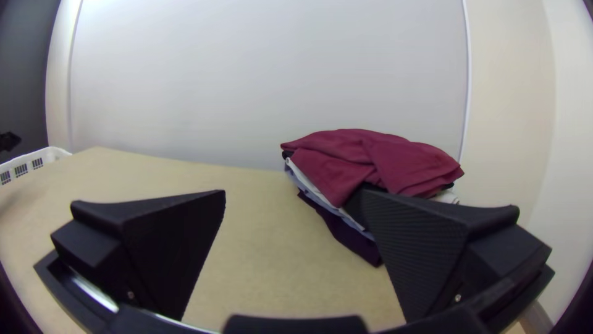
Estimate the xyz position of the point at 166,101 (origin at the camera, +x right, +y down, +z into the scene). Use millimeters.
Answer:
(-449, -138, 623)

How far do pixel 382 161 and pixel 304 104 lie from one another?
1.197 ft

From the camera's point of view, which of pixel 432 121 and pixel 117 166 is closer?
pixel 117 166

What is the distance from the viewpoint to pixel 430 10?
0.506 m

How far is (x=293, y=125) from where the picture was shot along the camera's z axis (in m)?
0.616

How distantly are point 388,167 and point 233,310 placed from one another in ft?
0.839

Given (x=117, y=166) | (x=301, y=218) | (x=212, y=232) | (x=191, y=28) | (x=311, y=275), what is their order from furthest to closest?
(x=191, y=28), (x=117, y=166), (x=301, y=218), (x=311, y=275), (x=212, y=232)

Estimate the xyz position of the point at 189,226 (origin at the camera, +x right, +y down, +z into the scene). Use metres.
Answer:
(-0.040, 0.031, 0.067)

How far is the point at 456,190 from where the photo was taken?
0.625 m

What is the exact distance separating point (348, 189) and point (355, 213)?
0.036 meters

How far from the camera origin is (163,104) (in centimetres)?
62.5

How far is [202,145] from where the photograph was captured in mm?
642

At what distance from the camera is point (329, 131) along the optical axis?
0.460 m

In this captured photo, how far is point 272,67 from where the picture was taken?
0.585 m

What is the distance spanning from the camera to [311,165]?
1.168 feet

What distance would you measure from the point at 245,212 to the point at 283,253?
127mm

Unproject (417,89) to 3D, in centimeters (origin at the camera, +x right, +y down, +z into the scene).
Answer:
(37.8, -16.2, 57.4)

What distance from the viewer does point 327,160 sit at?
13.59 inches

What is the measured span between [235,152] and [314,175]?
1.209 feet

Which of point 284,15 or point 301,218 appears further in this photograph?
point 284,15

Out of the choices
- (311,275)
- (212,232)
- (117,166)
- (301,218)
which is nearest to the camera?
(212,232)

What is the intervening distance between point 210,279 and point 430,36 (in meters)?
0.809

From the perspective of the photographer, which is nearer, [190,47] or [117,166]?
[117,166]
